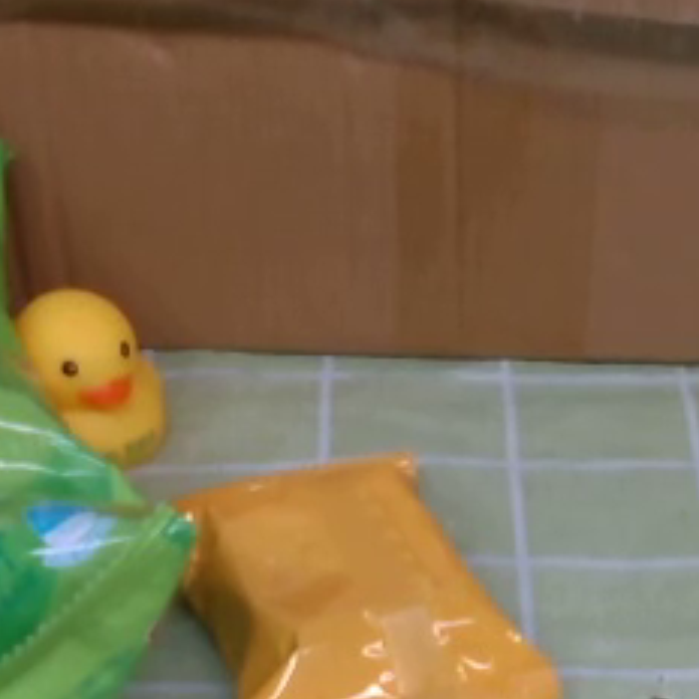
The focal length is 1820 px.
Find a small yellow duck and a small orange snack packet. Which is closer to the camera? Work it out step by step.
Small yellow duck: pixel (100, 384), depth: about 43.3 cm
Small orange snack packet: pixel (363, 640), depth: about 37.8 cm
Depths: 37.8 < 43.3
Answer: small orange snack packet
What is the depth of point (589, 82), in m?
0.440
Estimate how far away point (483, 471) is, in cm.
46.2
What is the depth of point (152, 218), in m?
0.465
